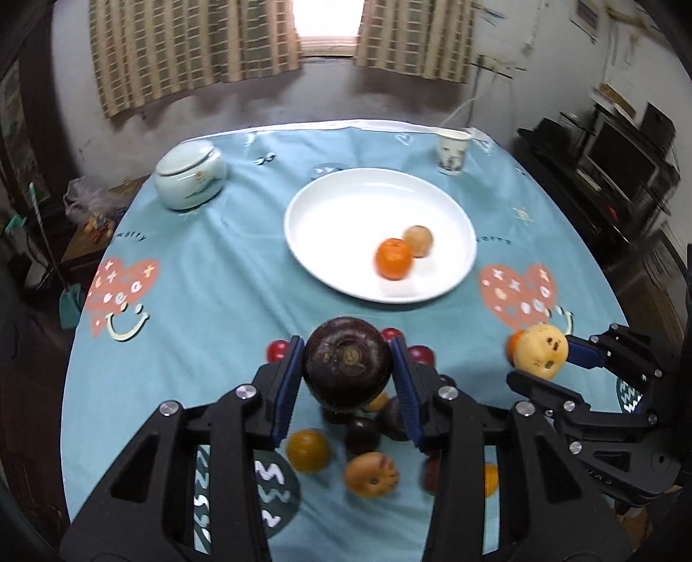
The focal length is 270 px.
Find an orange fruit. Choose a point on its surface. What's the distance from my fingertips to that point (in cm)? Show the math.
Where the fingertips would meet: at (345, 343), depth ≈ 13.1 cm
Orange fruit: at (395, 254), depth ≈ 29.2 cm
Ahead = object depth − fingertip depth = 29.2 − 13.1 = 16.1 cm
Right of the fingertips ≈ 5.5 cm
Down from the fingertips ≈ -5.6 cm
Straight-line distance = √(ahead² + right² + down²) = √(16.1² + 5.5² + (-5.6)²) = 17.9 cm
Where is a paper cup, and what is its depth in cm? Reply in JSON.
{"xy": [453, 143], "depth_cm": 42.5}
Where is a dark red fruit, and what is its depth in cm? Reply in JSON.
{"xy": [277, 348], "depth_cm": 23.8}
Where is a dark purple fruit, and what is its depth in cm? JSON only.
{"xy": [347, 358], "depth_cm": 10.8}
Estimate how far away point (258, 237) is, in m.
0.35
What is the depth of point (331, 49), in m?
0.74
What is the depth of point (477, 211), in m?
0.41
